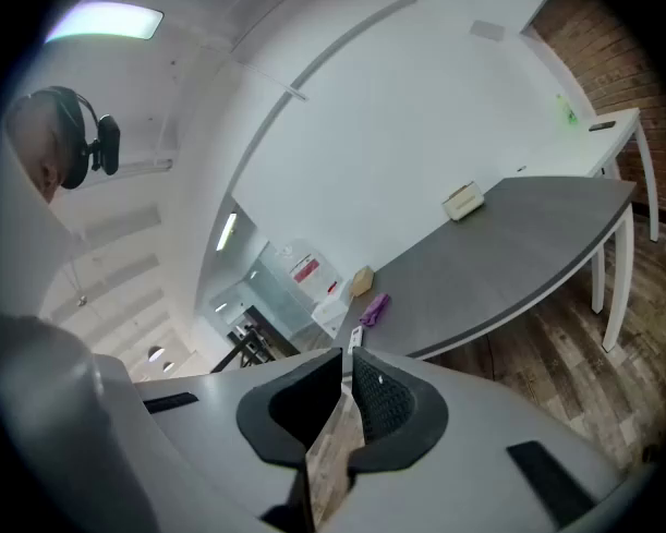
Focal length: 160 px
[INFO] measured distance the surface at [447, 283] to the surface at [288, 168]: 119.2 centimetres
[INFO] measured distance the surface at [403, 291] to the surface at [218, 312]: 465.8 centimetres
[INFO] measured distance the surface at [346, 237] to the surface at [255, 233]: 310.1 centimetres
[INFO] the surface at [403, 291] depth value: 64.2 centimetres
